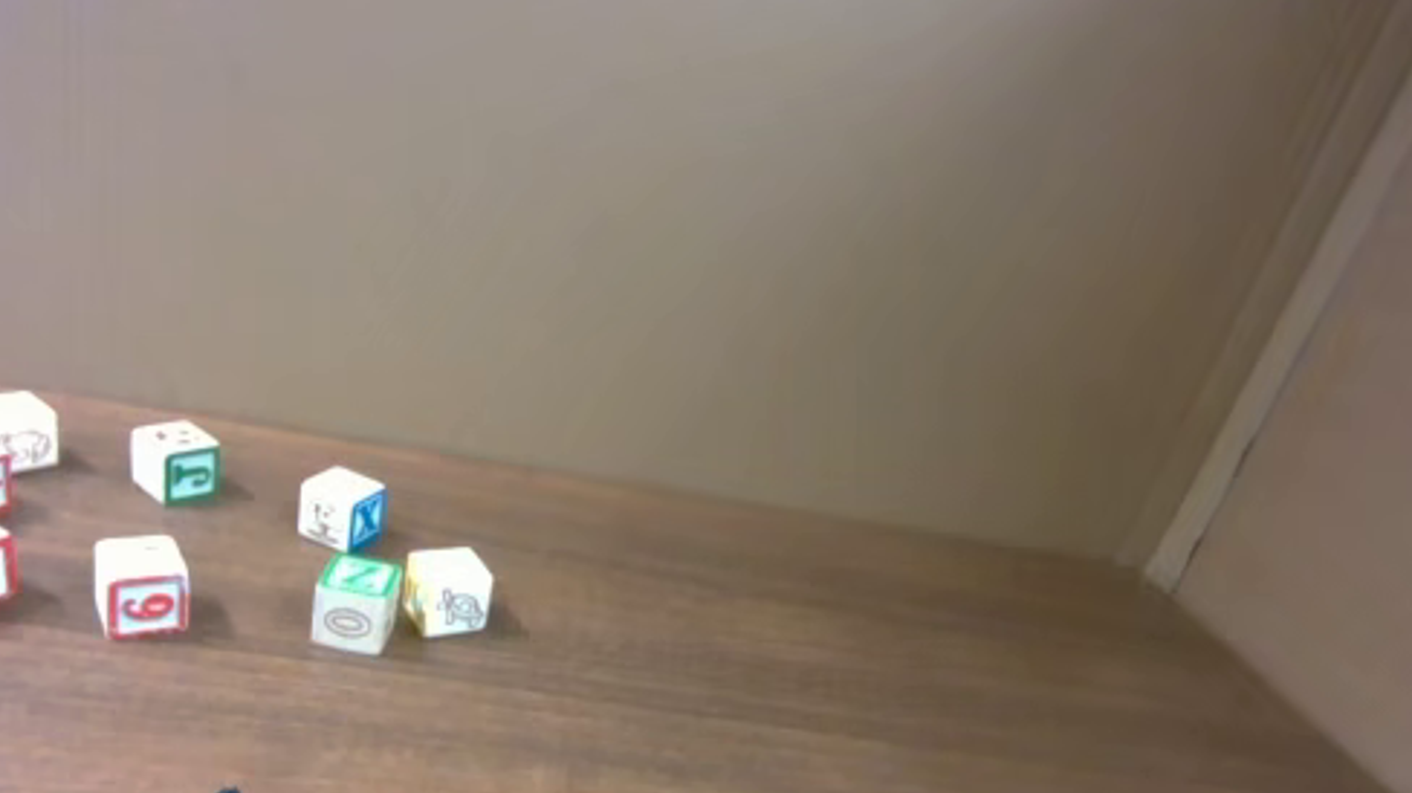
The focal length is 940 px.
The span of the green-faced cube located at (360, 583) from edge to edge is 3.3 cm.
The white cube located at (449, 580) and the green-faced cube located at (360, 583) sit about 4.0 cm from each other.
